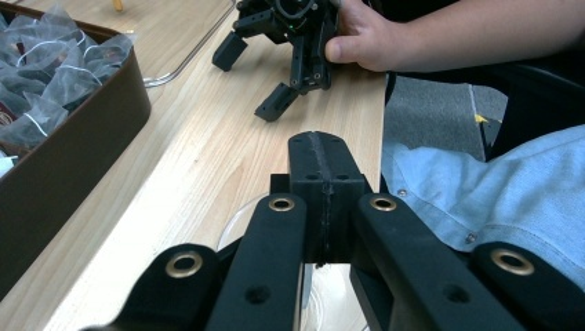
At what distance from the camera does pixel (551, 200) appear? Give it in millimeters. Roughly 227 mm from the viewpoint.
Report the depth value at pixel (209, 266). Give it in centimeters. It's 6.0 cm away.
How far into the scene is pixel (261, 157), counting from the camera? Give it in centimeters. Somewhere near 27.2 cm.
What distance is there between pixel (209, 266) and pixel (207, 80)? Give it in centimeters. roughly 30.1 cm
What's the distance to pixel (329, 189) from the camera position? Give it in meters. 0.088 m from the camera.
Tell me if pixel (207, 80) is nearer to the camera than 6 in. No
